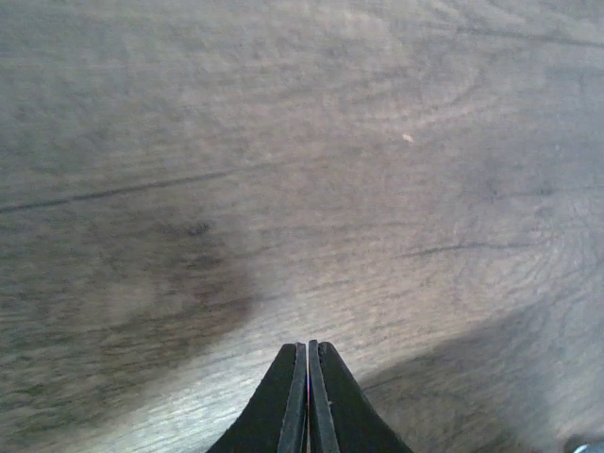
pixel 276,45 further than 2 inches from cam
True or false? true
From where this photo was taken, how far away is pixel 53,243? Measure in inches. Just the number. 3.4
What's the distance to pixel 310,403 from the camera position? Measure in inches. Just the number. 2.9
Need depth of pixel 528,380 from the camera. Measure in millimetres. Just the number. 173
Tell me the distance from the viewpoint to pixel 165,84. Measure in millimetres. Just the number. 99
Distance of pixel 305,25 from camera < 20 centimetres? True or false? true
